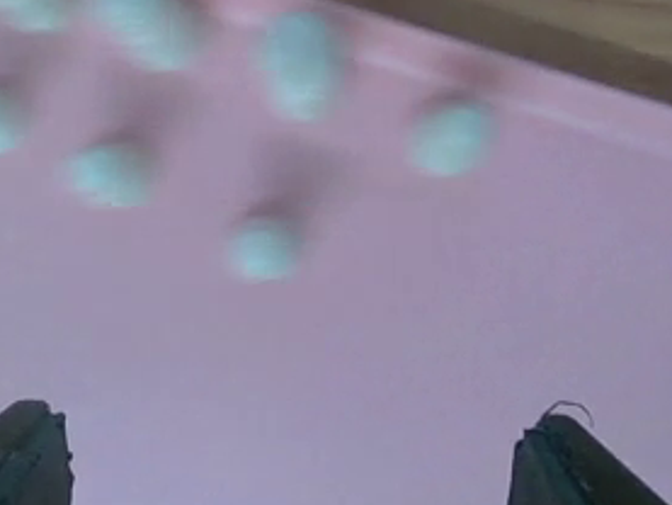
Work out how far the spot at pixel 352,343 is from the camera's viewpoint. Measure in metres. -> 0.23 metres
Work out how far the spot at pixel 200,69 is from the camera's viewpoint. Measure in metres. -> 0.23 metres
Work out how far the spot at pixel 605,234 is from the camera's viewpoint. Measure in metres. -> 0.23 metres
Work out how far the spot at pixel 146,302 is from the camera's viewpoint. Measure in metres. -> 0.23 metres
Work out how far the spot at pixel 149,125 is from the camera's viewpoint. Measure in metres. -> 0.23 metres
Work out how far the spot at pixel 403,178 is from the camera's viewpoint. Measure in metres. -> 0.23 metres
